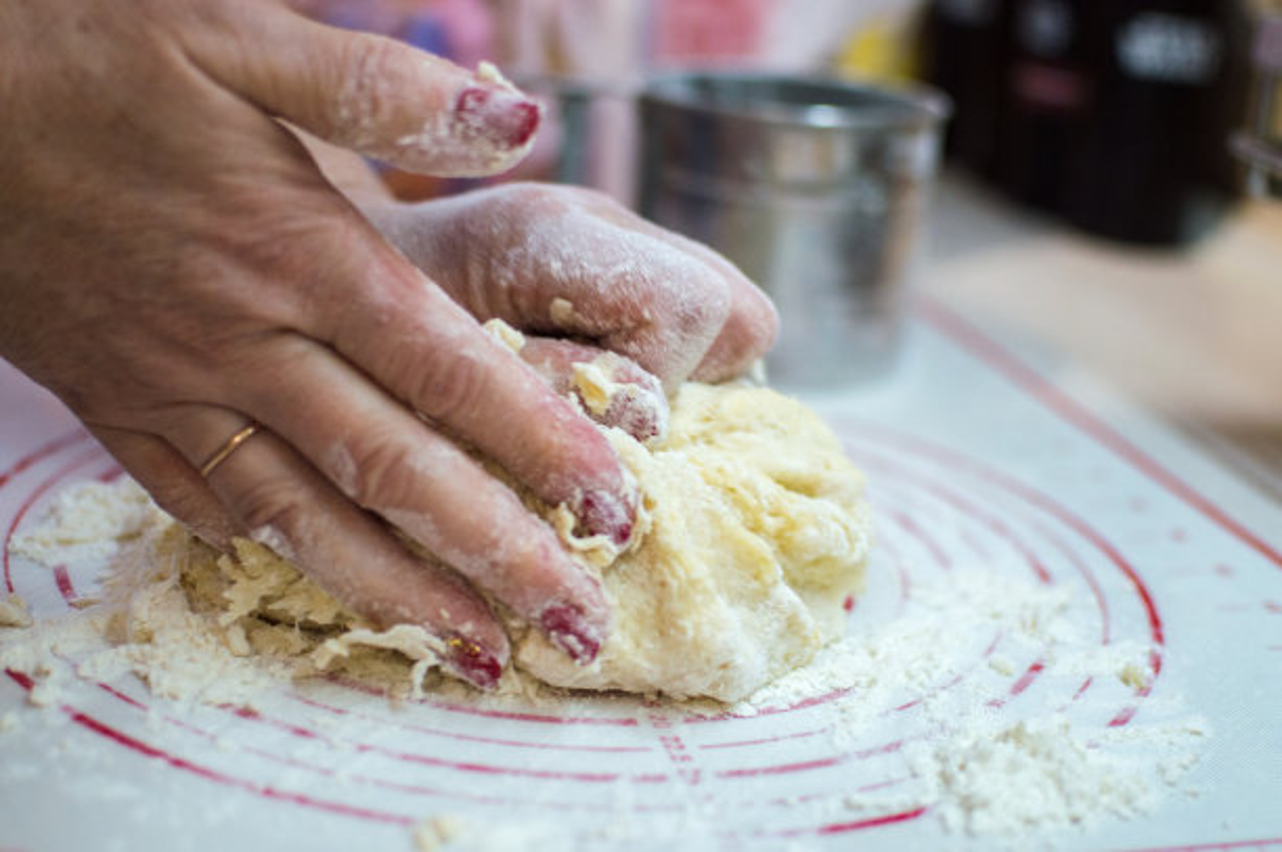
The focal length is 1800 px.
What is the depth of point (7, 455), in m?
0.475
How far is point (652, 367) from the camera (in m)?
0.412
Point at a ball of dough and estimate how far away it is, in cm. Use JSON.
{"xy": [669, 591], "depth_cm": 38.6}
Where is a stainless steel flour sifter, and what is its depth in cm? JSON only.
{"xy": [799, 202], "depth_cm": 55.8}
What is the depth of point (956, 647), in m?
0.420
